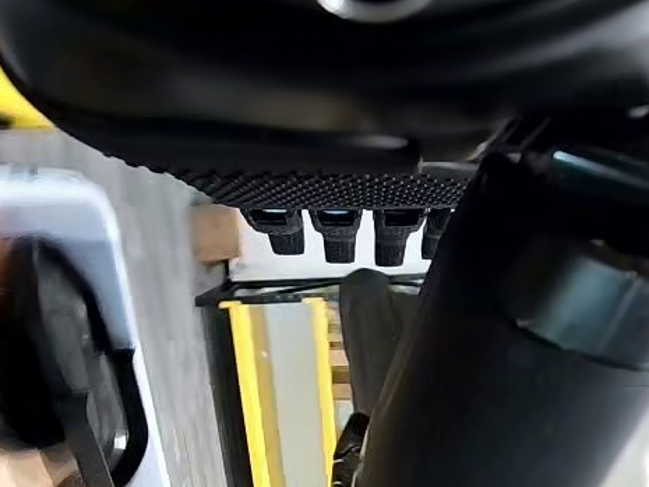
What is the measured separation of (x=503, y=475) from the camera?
0.06 metres

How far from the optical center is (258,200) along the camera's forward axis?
3.77 inches

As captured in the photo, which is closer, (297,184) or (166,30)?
(166,30)

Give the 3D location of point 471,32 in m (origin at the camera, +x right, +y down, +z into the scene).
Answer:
(0.015, -0.021, 0.045)

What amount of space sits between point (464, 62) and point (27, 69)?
0.170 ft

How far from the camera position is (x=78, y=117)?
0.204ft

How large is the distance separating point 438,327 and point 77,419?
546 mm

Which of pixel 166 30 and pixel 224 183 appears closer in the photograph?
pixel 166 30

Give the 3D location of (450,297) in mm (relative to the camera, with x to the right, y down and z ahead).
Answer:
(19, 8, 62)

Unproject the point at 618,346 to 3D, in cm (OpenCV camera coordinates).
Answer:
(4.0, 1.4, 5.2)

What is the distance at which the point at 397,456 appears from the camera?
0.229 ft

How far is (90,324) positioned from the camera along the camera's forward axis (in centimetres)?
51.9

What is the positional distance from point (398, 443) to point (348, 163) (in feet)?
0.16

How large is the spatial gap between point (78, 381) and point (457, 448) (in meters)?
0.53

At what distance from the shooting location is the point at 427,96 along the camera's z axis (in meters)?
0.05

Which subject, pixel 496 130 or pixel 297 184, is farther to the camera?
pixel 297 184

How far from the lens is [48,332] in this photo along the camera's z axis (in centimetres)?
47.0

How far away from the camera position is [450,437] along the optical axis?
0.207 feet

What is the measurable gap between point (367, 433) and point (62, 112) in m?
0.07

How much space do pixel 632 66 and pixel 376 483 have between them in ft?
0.24

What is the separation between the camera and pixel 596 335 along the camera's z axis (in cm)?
5.3
